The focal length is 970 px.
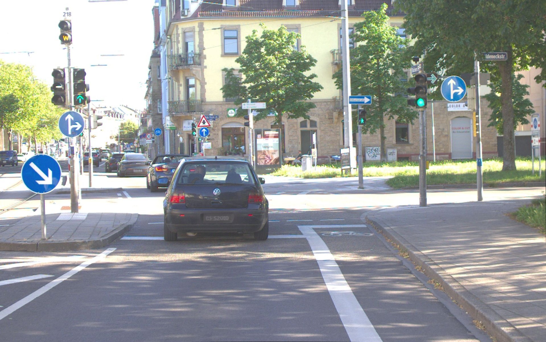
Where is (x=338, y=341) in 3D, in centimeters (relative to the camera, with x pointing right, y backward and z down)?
(54, -782, 138)

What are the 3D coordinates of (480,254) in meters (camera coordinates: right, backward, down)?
(2.73, -12.72, 1.12)

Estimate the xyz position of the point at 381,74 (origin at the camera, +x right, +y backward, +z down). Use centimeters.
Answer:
(695, -6132, -580)

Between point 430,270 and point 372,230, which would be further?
point 372,230

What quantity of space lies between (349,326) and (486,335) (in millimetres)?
1155

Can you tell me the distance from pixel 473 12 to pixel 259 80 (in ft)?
134

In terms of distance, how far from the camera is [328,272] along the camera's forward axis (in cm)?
1201

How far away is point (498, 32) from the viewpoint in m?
21.0

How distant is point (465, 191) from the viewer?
2866 cm

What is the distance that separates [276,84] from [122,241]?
150 feet

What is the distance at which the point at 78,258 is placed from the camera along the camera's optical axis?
1354 centimetres

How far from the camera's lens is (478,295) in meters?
9.61

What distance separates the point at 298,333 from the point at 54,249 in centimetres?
695

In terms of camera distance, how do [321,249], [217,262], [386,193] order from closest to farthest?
1. [217,262]
2. [321,249]
3. [386,193]

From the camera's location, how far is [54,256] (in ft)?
45.1

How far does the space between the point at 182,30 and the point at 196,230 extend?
65.2 metres

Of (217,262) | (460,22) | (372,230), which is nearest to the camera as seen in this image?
(217,262)

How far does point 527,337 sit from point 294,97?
54.0m

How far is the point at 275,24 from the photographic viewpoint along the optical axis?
74126 millimetres

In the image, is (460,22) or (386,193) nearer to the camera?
(460,22)

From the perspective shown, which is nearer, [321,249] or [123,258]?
[123,258]

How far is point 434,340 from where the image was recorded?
791cm

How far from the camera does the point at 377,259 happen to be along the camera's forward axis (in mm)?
13372
